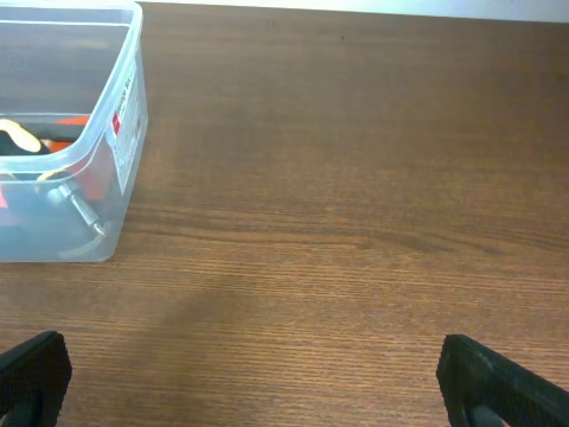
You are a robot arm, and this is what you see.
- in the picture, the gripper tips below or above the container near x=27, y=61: Below
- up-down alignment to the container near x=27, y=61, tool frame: 2.1 inches up
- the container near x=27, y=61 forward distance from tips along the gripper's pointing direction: 10.2 inches
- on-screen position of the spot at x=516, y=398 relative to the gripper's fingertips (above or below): Below
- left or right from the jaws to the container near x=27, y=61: Left
